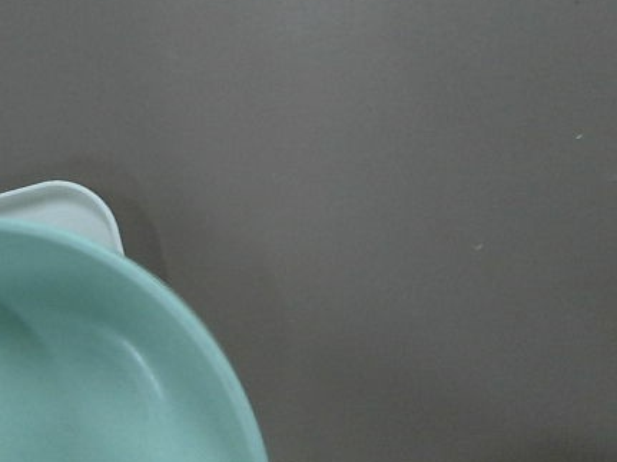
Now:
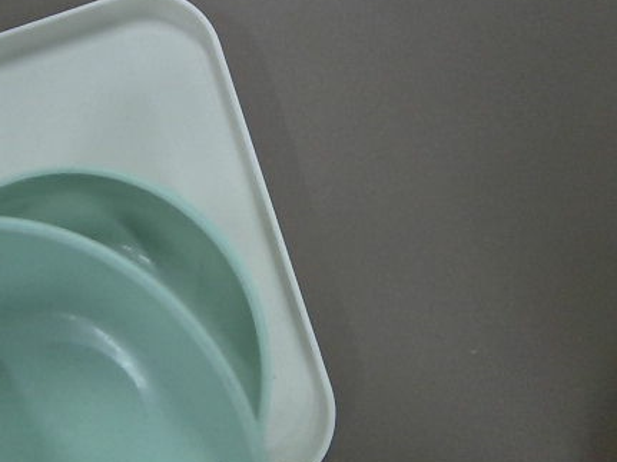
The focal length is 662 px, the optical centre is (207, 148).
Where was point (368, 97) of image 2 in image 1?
[235, 276]
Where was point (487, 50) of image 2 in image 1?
[333, 245]
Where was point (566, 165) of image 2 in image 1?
[389, 345]
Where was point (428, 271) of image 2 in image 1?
[272, 422]
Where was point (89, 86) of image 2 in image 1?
hidden
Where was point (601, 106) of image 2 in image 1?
[423, 299]
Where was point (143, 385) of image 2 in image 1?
out of view
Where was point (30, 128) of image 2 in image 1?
out of view
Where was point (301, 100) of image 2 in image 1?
[181, 274]
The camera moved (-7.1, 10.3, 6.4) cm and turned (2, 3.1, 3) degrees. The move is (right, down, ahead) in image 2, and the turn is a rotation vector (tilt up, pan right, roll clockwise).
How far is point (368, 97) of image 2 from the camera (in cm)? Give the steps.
In image 1: (235, 276)
Lens distortion: small
Corrected for the turn = (235, 276) rotated by (-2, -3.1, -3) degrees = (207, 299)
Parallax in y = 299 - 97 = 202 px
Pixels from centre = 299 - 148 = 151 px
Depth = (focal length × move down - pixels from centre × move ahead) / parallax = (662 × 10.3 - 151 × 6.4) / 202 = (6818.6 - 966.4) / 202 = 5852.2 / 202 = 29.0 cm
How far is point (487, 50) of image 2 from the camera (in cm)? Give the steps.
In image 1: (333, 245)
Lens distortion: small
Corrected for the turn = (333, 245) rotated by (-2, -3.1, -3) degrees = (302, 262)
Parallax in y = 262 - 50 = 212 px
Pixels from centre = 262 - 148 = 114 px
Depth = (focal length × move down - pixels from centre × move ahead) / parallax = (662 × 10.3 - 114 × 6.4) / 212 = (6818.6 - 729.6) / 212 = 6089 / 212 = 28.7 cm
